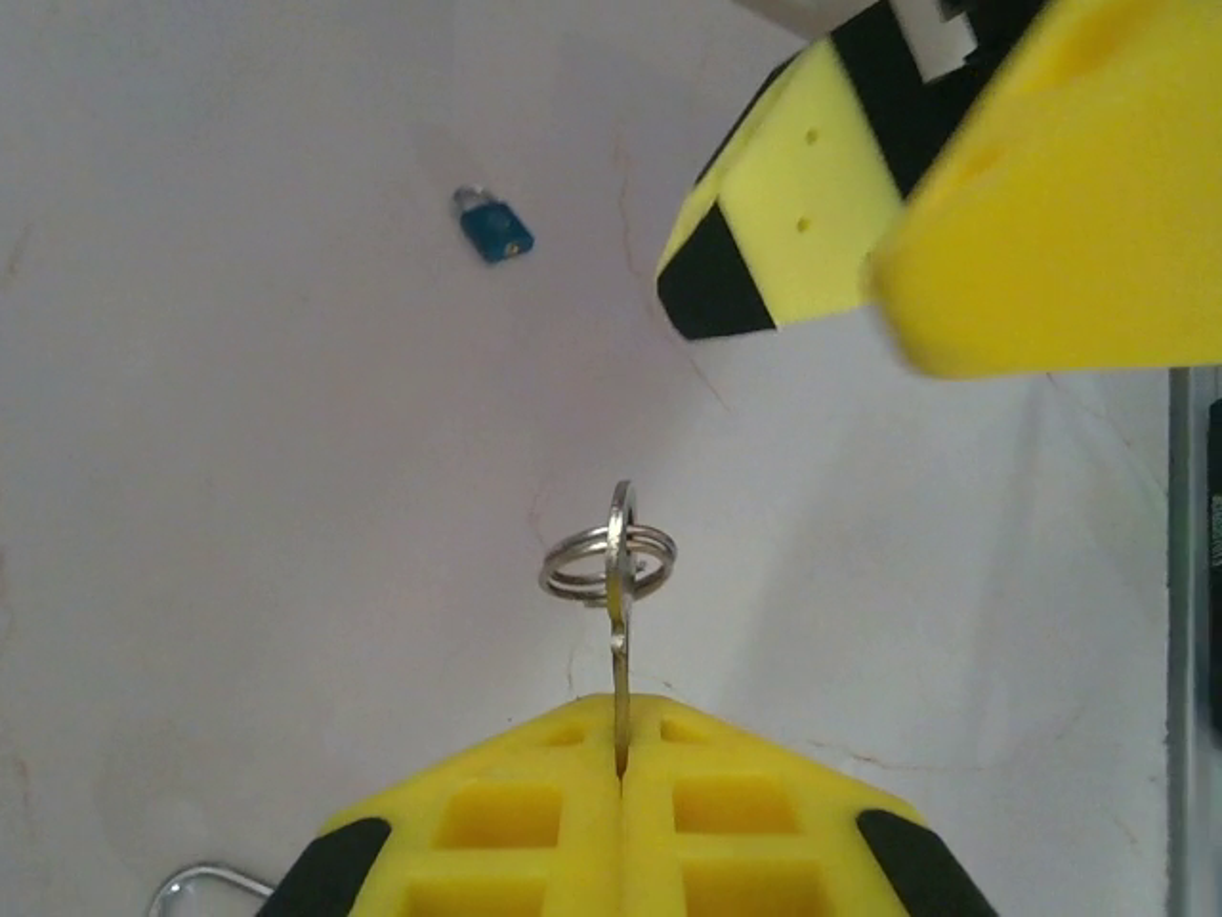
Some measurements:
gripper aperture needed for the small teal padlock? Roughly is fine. A grasp on the small teal padlock requires a jaw opening of about 1 in.
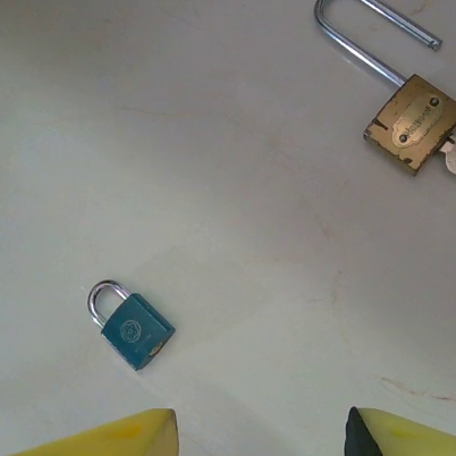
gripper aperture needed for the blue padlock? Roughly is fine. A grasp on the blue padlock requires a jaw opening of about 1 in.
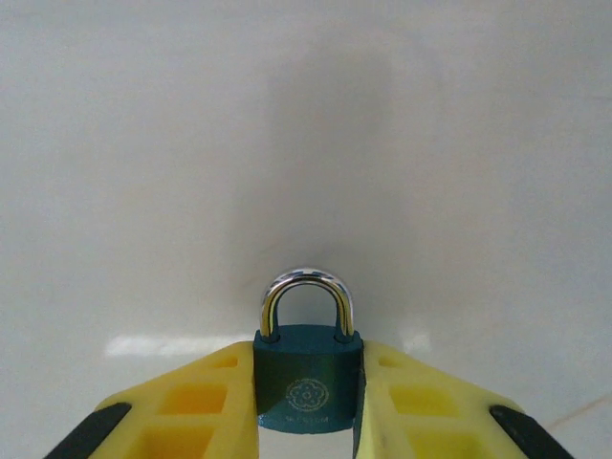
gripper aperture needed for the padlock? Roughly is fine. A grasp on the padlock requires a jaw opening of about 1 in.
